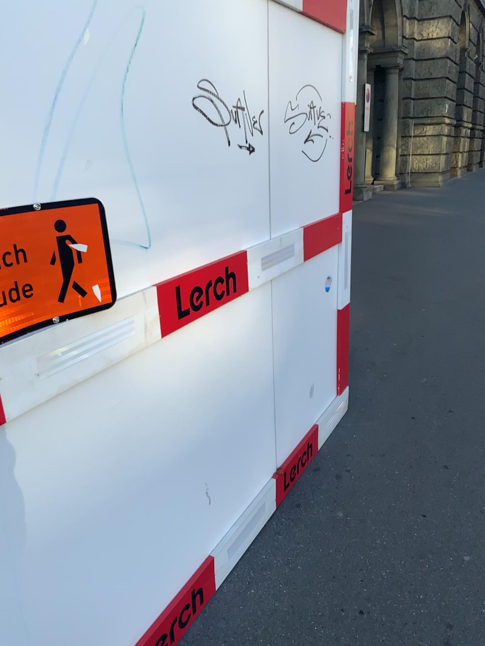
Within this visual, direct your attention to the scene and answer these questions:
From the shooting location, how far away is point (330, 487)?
238 cm

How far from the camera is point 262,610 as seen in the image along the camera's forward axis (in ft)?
5.81

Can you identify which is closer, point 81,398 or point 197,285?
point 81,398

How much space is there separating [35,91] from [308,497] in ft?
6.21

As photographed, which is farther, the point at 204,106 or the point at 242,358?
the point at 242,358

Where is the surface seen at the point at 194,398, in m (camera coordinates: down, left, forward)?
(0.26, 0.15, 1.68)

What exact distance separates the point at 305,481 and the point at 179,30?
6.11 feet

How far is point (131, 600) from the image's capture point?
1.49 m

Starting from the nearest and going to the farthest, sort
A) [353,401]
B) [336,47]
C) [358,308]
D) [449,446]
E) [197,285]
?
[197,285], [336,47], [449,446], [353,401], [358,308]

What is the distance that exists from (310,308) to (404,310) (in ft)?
8.00

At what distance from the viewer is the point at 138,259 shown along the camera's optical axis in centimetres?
134

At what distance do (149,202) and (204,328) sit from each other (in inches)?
18.7

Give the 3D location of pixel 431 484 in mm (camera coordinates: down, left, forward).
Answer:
(744, -840, 2373)

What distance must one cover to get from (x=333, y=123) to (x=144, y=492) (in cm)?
179

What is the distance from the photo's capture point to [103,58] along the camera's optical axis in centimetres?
116

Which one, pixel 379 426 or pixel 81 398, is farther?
pixel 379 426

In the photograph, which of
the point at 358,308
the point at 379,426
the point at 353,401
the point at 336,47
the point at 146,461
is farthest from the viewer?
the point at 358,308

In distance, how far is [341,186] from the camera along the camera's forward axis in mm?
2586

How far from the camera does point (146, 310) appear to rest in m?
1.40

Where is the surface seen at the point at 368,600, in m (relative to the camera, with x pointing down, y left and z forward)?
(0.96, -0.43, 1.80)

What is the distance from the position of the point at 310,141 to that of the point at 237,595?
1.73 meters

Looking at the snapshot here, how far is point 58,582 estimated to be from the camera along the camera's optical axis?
125 cm

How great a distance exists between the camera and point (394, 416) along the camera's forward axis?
2.95m
